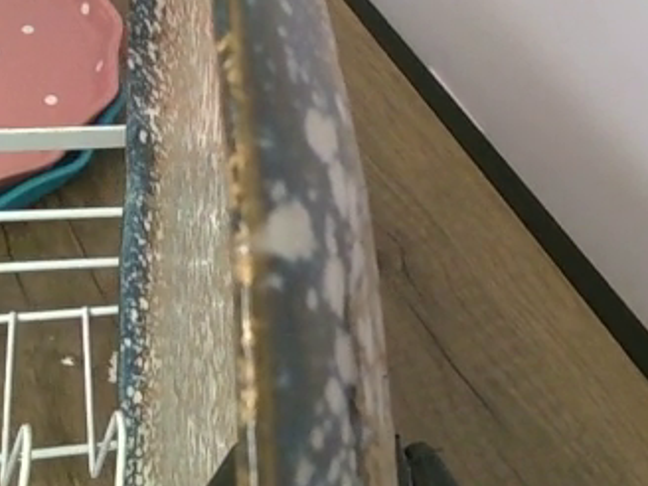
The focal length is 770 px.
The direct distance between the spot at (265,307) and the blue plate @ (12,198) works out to 0.34 meters.
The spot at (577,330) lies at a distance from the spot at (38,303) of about 0.27 meters.
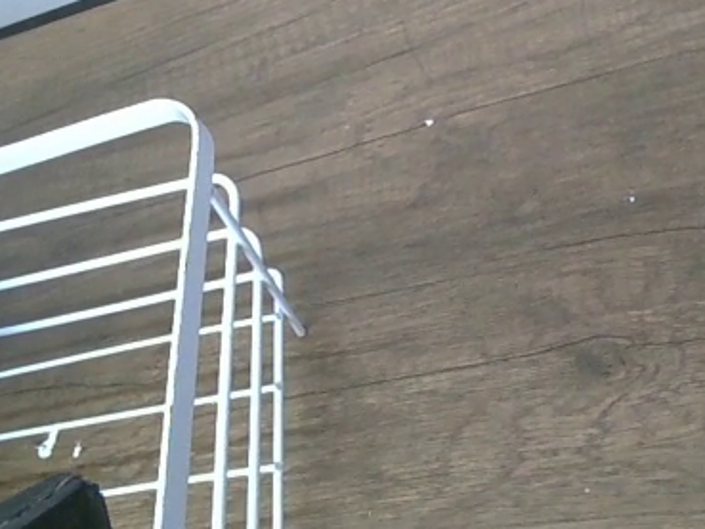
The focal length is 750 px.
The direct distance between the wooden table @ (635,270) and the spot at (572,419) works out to 0.06 meters.
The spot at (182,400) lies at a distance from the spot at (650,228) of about 0.19 meters.
